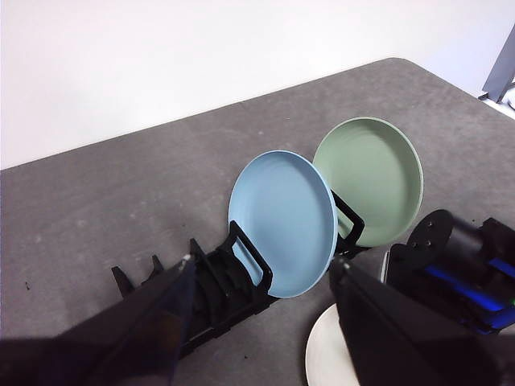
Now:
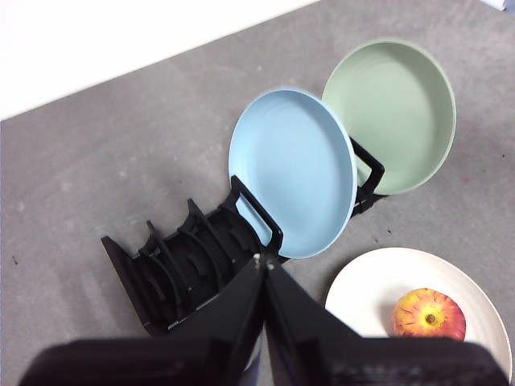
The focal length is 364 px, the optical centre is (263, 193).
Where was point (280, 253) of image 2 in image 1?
[269, 293]
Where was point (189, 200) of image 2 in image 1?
[191, 239]
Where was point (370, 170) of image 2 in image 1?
[352, 224]
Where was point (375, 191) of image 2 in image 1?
[356, 243]
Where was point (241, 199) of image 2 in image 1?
[237, 243]
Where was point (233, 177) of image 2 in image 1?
[232, 222]
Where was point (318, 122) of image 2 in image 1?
[307, 179]
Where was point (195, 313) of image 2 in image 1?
[188, 344]
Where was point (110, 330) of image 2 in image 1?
hidden
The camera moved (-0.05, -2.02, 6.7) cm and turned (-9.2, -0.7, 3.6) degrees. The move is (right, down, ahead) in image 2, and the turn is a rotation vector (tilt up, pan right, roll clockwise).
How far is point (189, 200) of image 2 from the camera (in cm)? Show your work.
Same point in image 1: (191, 239)
Lens distortion: small
Without the rotation = (191, 239) rotated by (9.2, 0.7, -3.6) degrees = (197, 185)
Parallax in y = 185 − 200 = -15 px
Pixels from centre = 185 − 193 = -8 px
Depth = (focal length × move down − pixels from centre × move ahead) ÷ parallax = (364 × (-2.02) − (-8) × 6.7) ÷ (-15) = (-735.28 − (-53.6)) ÷ (-15) = -681.68 ÷ (-15) = 45.4 cm
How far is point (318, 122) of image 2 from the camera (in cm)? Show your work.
Same point in image 1: (307, 179)
Lens distortion: small
Without the rotation = (307, 179) rotated by (9.2, 0.7, -3.6) degrees = (310, 117)
Parallax in x = 310 − 318 = -8 px, too small to triangulate
Depth by eye ≈ 41.7 cm
